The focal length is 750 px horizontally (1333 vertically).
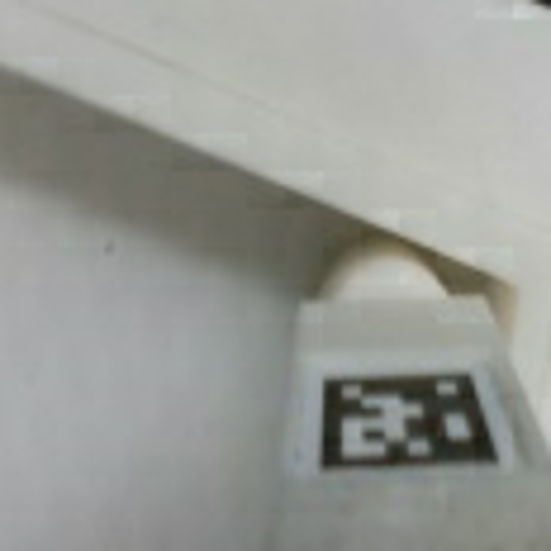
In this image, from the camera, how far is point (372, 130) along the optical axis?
125mm

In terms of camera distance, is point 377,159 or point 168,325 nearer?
point 377,159

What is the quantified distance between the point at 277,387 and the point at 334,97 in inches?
1.70

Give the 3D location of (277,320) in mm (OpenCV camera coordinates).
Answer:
(0, 5, 154)

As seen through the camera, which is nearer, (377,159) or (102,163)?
(377,159)

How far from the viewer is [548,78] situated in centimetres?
12.2

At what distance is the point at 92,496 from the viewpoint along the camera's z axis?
16.0 cm

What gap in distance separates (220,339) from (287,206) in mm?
21

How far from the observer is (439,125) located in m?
0.124

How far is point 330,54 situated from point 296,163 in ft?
0.038

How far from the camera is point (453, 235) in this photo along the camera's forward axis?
12.5 centimetres

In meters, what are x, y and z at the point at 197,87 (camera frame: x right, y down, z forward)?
(-0.013, -0.017, 0.126)

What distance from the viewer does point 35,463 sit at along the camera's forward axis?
160 mm

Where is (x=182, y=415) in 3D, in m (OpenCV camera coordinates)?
(-0.019, 0.016, 0.157)

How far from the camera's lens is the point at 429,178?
12.5cm

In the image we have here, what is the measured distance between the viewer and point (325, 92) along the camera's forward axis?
0.125m

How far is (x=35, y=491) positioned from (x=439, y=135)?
92 mm

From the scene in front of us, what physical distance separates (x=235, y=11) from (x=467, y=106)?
0.039 meters

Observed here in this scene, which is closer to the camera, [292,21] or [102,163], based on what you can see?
[292,21]

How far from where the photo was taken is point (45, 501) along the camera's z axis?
6.31 inches

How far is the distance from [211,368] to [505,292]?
61 millimetres
